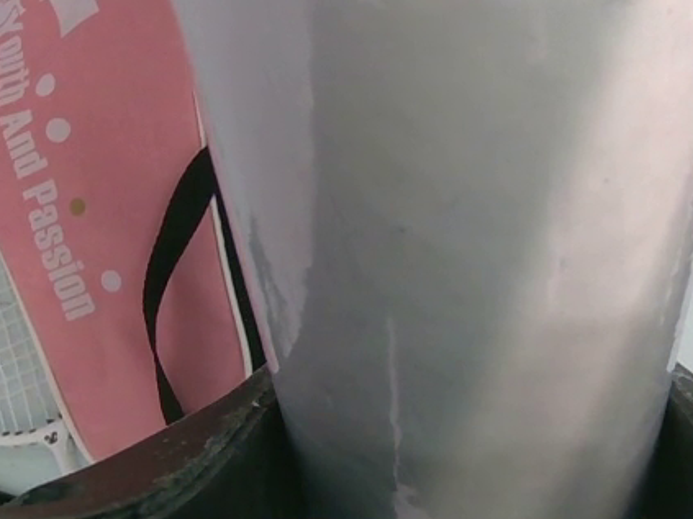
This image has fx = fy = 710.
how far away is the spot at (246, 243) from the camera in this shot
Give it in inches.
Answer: About 3.4 inches
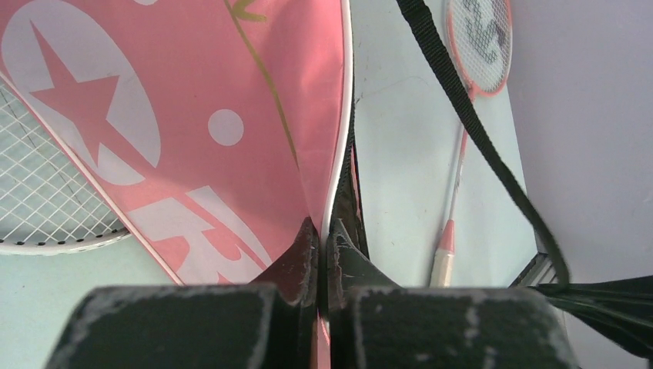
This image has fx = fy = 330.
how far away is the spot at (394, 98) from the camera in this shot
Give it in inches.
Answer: About 16.6 inches
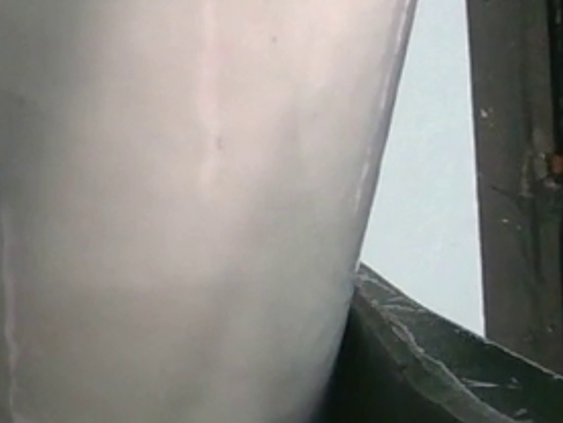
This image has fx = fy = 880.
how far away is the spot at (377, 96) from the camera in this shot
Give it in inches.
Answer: About 3.2 inches
